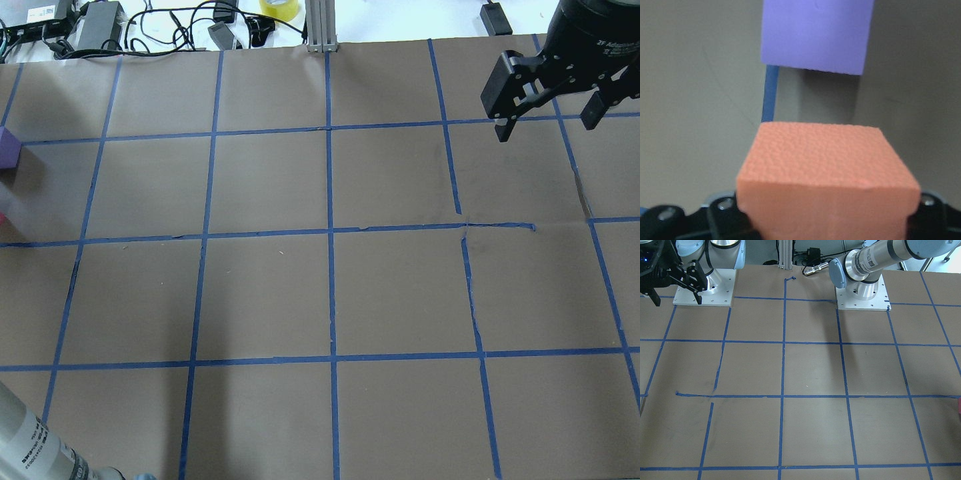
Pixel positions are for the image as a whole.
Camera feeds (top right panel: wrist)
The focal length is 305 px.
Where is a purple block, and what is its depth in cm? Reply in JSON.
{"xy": [817, 9], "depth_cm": 16.5}
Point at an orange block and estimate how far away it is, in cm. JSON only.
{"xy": [827, 188], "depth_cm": 9.9}
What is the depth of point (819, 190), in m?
0.099
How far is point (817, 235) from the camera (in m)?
0.103
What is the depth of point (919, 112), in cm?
23.8
